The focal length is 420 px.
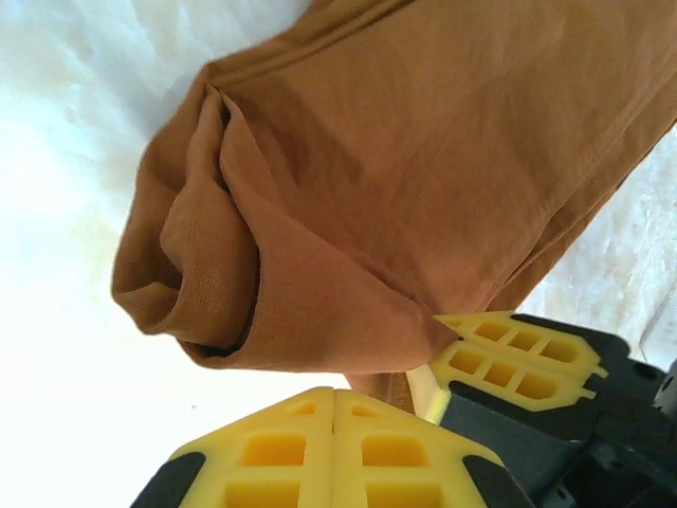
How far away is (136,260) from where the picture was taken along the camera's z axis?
0.146m

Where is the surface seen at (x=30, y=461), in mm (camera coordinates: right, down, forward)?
(-124, 84, 170)

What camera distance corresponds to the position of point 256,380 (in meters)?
0.219

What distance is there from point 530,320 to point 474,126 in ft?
0.454

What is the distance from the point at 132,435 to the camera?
0.190 m

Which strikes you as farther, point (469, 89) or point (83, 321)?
point (469, 89)

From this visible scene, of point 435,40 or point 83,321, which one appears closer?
point 83,321

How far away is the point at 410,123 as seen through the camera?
217 mm

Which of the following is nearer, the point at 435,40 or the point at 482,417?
the point at 482,417

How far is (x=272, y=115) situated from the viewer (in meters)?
0.178

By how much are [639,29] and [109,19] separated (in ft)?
1.116

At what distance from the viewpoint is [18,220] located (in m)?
0.149

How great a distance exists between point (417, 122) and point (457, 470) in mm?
191

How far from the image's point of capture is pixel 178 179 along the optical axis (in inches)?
6.15

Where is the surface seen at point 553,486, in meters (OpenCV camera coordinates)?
(0.062, 0.064, 0.115)

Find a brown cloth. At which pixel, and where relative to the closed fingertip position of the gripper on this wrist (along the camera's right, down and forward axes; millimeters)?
(202, 275), offset (-36, -29, 19)

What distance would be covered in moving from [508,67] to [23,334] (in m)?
0.280

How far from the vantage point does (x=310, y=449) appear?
6.6 cm
